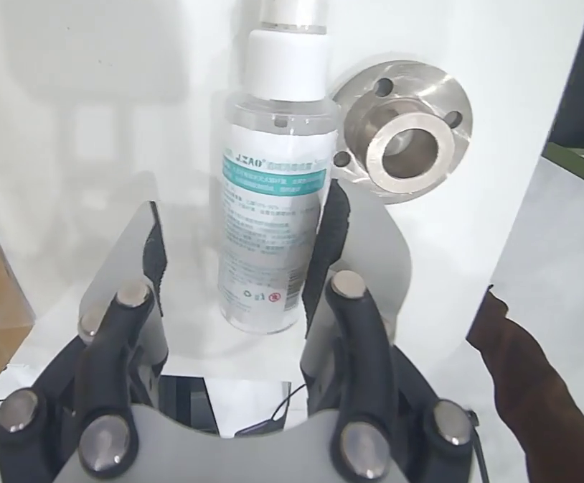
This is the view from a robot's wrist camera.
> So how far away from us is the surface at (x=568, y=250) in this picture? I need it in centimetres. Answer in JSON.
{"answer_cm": 94.7}
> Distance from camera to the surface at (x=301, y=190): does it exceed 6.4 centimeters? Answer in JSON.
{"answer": true}
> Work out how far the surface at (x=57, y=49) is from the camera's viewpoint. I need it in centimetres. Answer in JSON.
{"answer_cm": 11.4}
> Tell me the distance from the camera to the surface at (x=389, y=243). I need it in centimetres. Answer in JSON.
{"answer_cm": 10.4}
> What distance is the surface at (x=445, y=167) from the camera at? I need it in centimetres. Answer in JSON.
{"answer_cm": 12.4}
